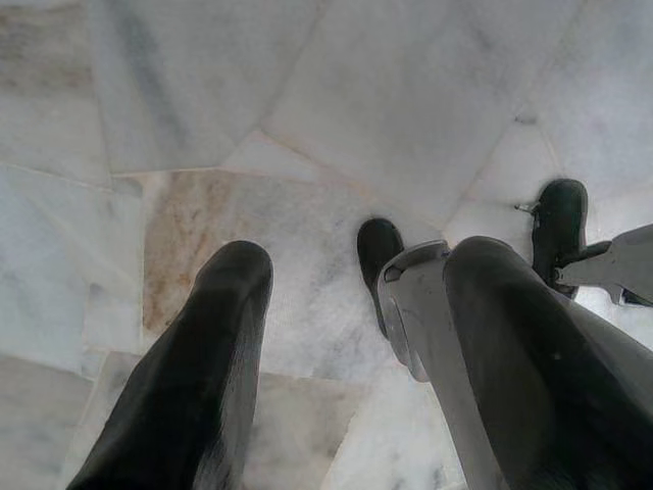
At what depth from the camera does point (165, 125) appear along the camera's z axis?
0.618m

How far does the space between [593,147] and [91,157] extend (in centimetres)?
76.3

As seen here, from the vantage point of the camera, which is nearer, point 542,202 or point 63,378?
point 542,202

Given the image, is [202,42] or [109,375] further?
[109,375]

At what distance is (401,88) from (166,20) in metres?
0.355

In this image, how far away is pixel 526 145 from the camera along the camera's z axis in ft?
1.990

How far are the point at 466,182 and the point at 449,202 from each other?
0.129 feet

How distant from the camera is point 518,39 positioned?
1.908 ft

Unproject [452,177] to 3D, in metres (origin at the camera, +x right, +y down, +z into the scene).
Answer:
(0.189, -0.106, 0.618)

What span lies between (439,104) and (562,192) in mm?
224

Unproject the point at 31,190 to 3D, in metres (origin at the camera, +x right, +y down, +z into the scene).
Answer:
(-0.470, -0.091, 0.646)

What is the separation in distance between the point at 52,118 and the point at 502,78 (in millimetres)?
678

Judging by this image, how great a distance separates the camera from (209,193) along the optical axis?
636 millimetres

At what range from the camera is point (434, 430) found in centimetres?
69.3

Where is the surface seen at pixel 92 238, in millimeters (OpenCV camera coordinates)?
(-378, -15, 656)

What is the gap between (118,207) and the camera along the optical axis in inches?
25.39

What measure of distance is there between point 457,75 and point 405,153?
13.3 centimetres

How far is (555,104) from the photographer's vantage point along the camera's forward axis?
1.955ft

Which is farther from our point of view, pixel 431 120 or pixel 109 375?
pixel 109 375

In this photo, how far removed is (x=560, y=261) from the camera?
23.49 inches

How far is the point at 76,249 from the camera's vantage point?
66.0 centimetres
